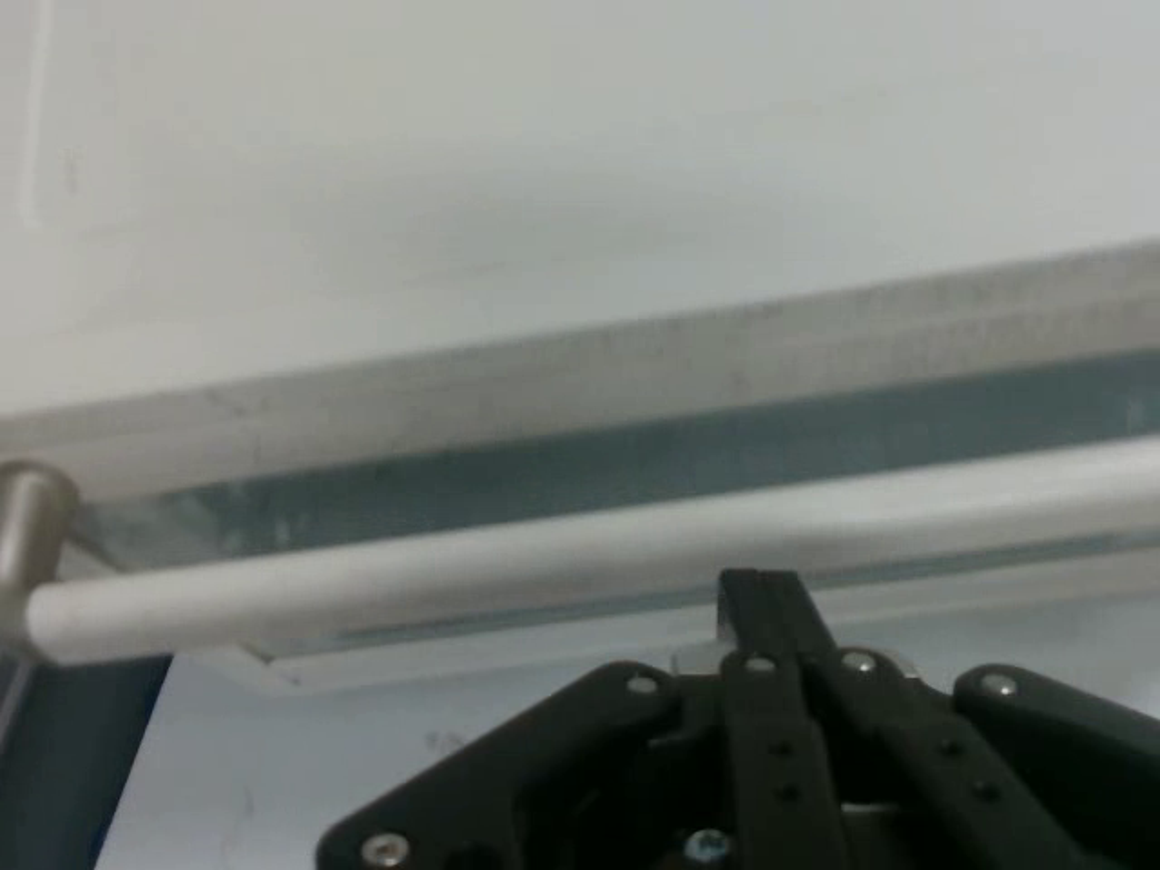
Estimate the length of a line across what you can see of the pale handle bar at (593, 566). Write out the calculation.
True size ≈ 2.1 cm
Opposite edges: (587, 515), (598, 600)
Size in pixels = √((598 − 587)² + (600 − 515)²) = 86 px
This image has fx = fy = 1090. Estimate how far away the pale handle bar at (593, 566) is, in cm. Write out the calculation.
Distance = focal length × true size / size in pixels = 1090 × 2.1 / 86 = 26.6 cm
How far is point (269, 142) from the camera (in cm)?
29.6
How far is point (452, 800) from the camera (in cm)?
10.9
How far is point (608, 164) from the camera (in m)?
0.278
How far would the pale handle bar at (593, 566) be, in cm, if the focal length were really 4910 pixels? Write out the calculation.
Distance = focal length × true size / size in pixels = 4910 × 2.1 / 86 = 119.9 cm
